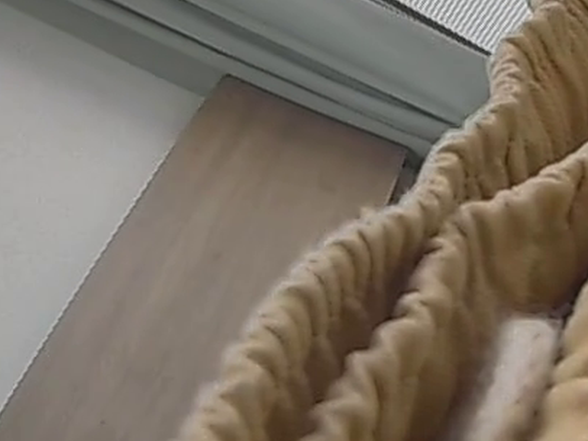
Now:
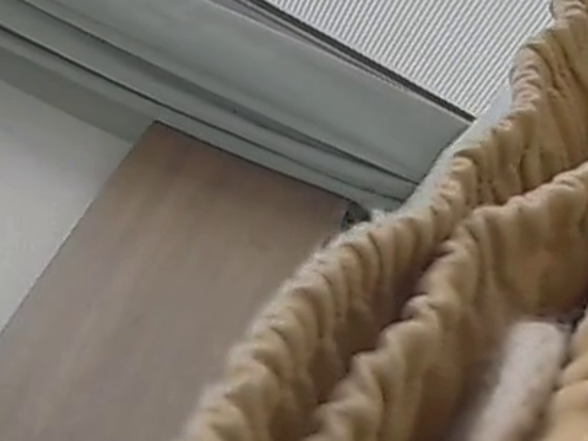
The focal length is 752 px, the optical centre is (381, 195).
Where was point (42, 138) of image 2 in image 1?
[120, 91]
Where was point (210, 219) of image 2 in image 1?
[281, 164]
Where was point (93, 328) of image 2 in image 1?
[178, 261]
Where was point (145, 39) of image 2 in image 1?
out of view
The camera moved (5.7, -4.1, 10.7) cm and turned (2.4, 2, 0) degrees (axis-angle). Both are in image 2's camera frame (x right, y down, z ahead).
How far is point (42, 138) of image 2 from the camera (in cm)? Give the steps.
In image 1: (120, 91)
Lens distortion: too large to triangulate
Depth ≈ 129.8 cm
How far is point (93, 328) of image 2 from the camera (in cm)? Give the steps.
In image 1: (178, 261)
Lens distortion: too large to triangulate
Depth ≈ 105.5 cm
